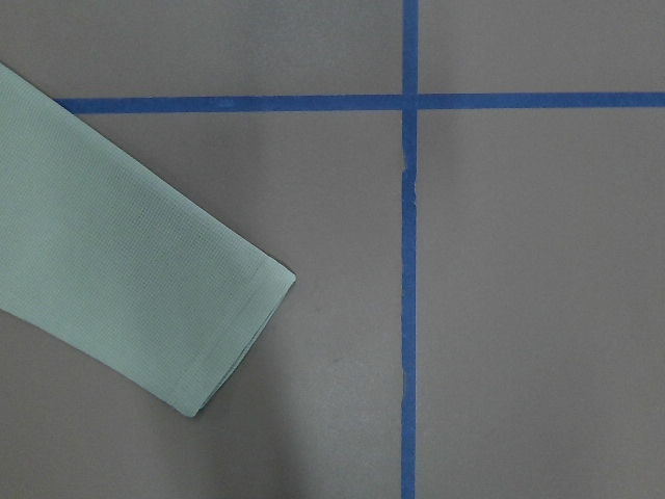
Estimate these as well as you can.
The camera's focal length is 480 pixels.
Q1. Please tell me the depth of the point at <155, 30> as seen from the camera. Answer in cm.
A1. about 31.0 cm

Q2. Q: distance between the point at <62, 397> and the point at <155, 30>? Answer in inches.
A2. about 10.1 in

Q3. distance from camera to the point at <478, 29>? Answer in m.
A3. about 0.314 m

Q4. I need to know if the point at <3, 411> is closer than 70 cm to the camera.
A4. yes

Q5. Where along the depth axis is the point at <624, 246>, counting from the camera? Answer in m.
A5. about 0.332 m

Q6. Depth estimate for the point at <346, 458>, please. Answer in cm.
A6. about 34.1 cm

